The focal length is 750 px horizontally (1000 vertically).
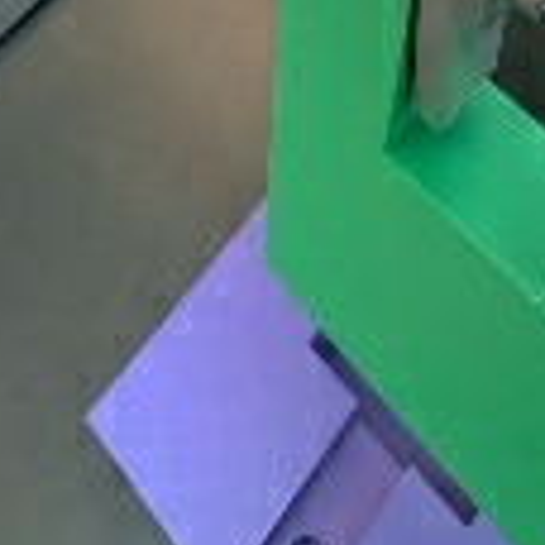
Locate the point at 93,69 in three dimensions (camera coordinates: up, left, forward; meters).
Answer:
(0.107, 0.124, 0.523)

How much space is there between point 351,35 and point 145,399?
0.275 m

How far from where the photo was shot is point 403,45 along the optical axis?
12.8 cm

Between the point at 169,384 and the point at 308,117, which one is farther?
the point at 169,384

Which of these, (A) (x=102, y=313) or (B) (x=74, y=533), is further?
(A) (x=102, y=313)

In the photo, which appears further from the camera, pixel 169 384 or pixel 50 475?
pixel 50 475

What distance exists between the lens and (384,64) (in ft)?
0.437

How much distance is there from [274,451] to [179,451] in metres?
0.047

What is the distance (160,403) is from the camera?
387mm

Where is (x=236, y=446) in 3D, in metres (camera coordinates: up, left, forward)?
(-0.064, 0.017, 0.377)

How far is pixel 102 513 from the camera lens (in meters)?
0.426

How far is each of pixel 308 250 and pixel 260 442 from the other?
208 millimetres

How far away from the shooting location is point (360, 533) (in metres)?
0.380

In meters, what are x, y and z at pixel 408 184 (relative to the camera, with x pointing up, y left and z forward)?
(0.013, -0.027, 0.143)

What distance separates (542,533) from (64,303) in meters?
0.357

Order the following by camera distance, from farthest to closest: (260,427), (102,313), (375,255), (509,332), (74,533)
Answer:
(102,313) > (74,533) > (260,427) > (375,255) > (509,332)

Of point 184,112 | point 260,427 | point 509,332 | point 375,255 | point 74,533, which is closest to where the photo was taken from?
point 509,332

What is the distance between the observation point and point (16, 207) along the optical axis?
1.611 ft

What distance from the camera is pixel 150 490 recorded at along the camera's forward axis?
37.3 centimetres

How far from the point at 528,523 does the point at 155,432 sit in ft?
0.806

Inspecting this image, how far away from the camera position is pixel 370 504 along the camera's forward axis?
383 mm

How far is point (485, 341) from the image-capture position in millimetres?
146

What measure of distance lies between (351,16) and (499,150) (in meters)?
0.037
